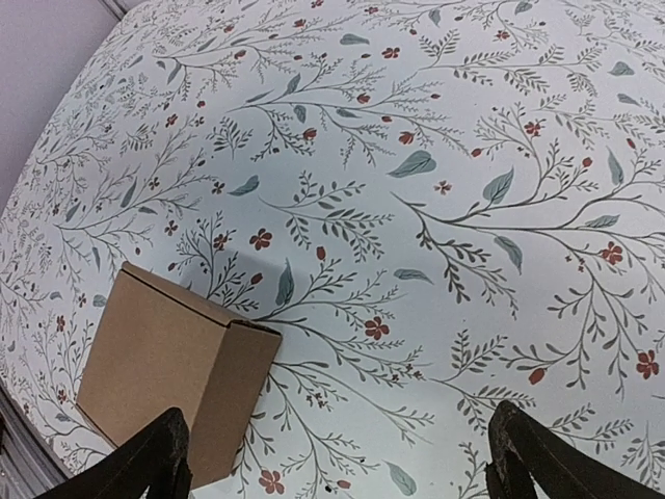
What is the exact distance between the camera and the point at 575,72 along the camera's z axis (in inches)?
8.98

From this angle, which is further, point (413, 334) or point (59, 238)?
point (59, 238)

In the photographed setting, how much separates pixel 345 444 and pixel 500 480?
0.421 feet

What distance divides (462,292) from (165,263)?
229mm

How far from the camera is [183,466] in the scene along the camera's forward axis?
0.283 feet

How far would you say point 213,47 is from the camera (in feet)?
1.21

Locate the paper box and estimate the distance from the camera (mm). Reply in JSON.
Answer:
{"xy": [156, 364], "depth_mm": 172}

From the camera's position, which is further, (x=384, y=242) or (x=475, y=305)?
(x=384, y=242)

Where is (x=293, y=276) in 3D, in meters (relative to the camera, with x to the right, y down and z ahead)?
(-0.027, 0.019, 0.237)

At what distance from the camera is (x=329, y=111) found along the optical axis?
0.909 ft

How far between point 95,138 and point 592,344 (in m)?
0.56

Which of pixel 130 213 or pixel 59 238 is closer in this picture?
pixel 130 213

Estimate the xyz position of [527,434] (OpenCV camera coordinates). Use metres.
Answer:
(0.048, 0.047, 0.071)

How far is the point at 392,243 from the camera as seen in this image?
22.5cm

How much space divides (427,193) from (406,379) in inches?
4.73

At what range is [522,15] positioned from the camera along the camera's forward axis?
263 mm

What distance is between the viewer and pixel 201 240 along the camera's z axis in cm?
26.9

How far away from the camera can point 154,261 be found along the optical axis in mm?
277
